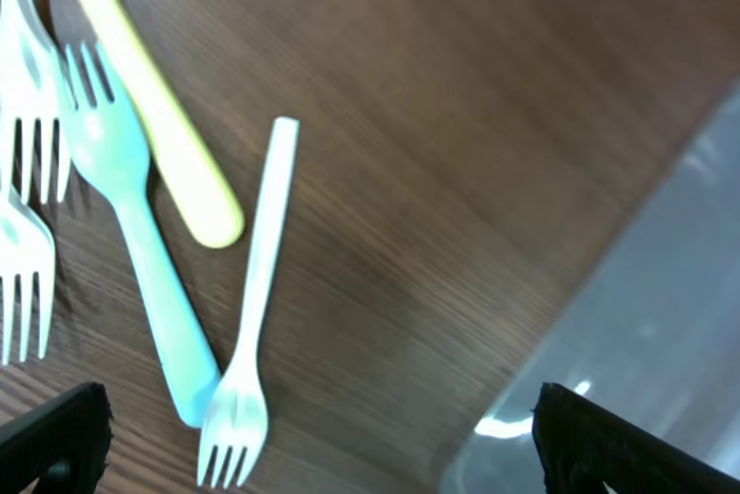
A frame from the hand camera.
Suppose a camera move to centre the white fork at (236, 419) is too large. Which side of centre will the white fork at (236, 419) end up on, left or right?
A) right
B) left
A

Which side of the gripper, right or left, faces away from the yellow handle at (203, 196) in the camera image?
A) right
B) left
A

